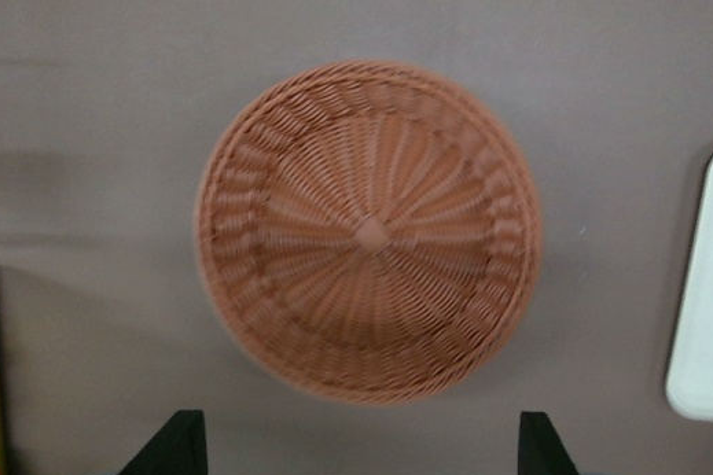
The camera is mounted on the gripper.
distance, fingertips to the basket at column 370, row 235 (inches): 13
